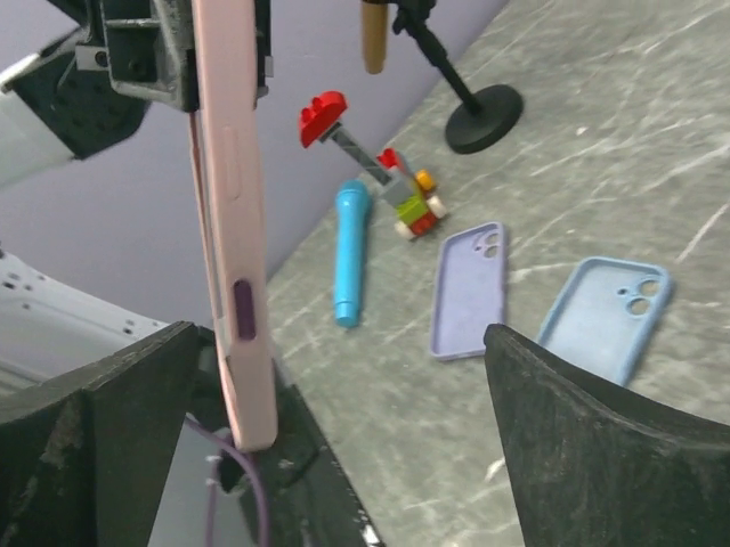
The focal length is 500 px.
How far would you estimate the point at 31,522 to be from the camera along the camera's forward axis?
74 mm

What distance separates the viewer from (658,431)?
0.227ft

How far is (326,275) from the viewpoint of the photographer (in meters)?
0.704

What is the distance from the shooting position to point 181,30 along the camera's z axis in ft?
0.448

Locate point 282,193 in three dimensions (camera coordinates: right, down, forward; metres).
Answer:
(-0.133, -0.130, 0.795)

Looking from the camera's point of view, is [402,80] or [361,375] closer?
[361,375]

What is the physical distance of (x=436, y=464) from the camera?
43.0 cm

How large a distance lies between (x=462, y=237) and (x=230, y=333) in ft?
1.469

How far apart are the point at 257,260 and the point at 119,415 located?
0.166 ft

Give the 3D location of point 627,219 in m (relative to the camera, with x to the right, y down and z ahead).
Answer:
(0.233, -0.048, 0.440)

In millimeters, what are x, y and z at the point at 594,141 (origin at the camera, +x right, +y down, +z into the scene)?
(238, -137, 514)

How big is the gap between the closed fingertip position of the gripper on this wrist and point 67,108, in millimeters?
244

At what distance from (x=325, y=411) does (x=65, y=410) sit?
1.614 ft

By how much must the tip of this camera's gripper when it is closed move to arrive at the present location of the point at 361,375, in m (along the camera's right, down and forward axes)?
(0.003, 0.095, 0.402)

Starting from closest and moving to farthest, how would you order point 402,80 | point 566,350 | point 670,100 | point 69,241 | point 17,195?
point 566,350 < point 670,100 < point 17,195 < point 69,241 < point 402,80

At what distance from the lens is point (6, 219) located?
646mm

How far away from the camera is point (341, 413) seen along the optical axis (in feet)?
1.766

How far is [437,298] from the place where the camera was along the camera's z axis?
0.525 metres

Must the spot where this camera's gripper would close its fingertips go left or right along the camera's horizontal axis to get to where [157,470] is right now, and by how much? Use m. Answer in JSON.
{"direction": "left", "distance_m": 0.043}

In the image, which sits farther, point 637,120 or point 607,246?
point 637,120

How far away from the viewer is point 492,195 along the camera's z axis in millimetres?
571

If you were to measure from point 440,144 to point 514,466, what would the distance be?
0.625 meters

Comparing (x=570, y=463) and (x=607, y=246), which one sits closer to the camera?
(x=570, y=463)

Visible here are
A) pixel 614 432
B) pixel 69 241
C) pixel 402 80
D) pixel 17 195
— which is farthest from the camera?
pixel 402 80

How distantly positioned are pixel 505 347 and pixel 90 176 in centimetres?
70.0

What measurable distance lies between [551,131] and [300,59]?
0.382 m

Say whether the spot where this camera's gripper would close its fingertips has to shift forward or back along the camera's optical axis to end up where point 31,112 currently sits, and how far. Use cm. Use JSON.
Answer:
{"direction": "forward", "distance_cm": 13.8}
